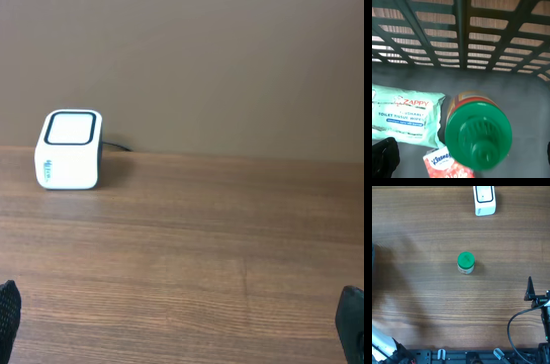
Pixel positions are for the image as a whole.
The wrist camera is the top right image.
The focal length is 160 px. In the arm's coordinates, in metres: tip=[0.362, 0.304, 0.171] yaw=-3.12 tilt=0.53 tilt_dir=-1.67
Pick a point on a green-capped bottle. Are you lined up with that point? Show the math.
Green-capped bottle: pixel (478, 134)
Where the gripper would land: (474, 146)
Error right in the picture ~ 0.001 m
Error up in the picture ~ 0.010 m
Picture right, in the arm's axes = (cos(yaw), sin(yaw)) = (cos(-3.12), sin(-3.12)) = (-1.000, -0.022)
Picture up, in the arm's axes = (-sin(yaw), cos(yaw)) = (0.022, -1.000)
Move = error right * picture right + error up * picture up = 0.001 * (-1.000, -0.022) + 0.010 * (0.022, -1.000) = (-0.001, -0.010) m
New position = tip + move = (0.362, 0.304) + (-0.001, -0.010) = (0.361, 0.294) m
Length of the move = sqrt((-0.001)**2 + (-0.010)**2) = 0.010 m
Lined up (within 0.02 m)? 0.010 < 0.02, so yes
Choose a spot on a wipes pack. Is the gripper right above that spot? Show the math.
Wipes pack: pixel (396, 116)
Where the gripper would land: (474, 146)
Error right in the picture ~ -0.095 m
Error up in the picture ~ 0.005 m
Picture right, in the arm's axes = (cos(yaw), sin(yaw)) = (cos(-3.12), sin(-3.12)) = (-1.000, -0.022)
Picture up, in the arm's axes = (-sin(yaw), cos(yaw)) = (0.022, -1.000)
Move = error right * picture right + error up * picture up = -0.095 * (-1.000, -0.022) + 0.005 * (0.022, -1.000) = (0.095, -0.003) m
New position = tip + move = (0.362, 0.304) + (0.095, -0.003) = (0.457, 0.301) m
Length of the move = sqrt(0.095**2 + (-0.003)**2) = 0.095 m
Lined up (within 0.02 m)? 0.095 >= 0.02, so no
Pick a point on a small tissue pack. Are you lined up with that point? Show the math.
Small tissue pack: pixel (446, 167)
Where the gripper would land: (474, 146)
Error right in the picture ~ -0.028 m
Error up in the picture ~ -0.063 m
Picture right, in the arm's axes = (cos(yaw), sin(yaw)) = (cos(-3.12), sin(-3.12)) = (-1.000, -0.022)
Picture up, in the arm's axes = (-sin(yaw), cos(yaw)) = (0.022, -1.000)
Move = error right * picture right + error up * picture up = -0.028 * (-1.000, -0.022) + (-0.063) * (0.022, -1.000) = (0.027, 0.064) m
New position = tip + move = (0.362, 0.304) + (0.027, 0.064) = (0.389, 0.368) m
Length of the move = sqrt(0.027**2 + 0.064**2) = 0.069 m
Lined up (within 0.02 m)? 0.069 >= 0.02, so no
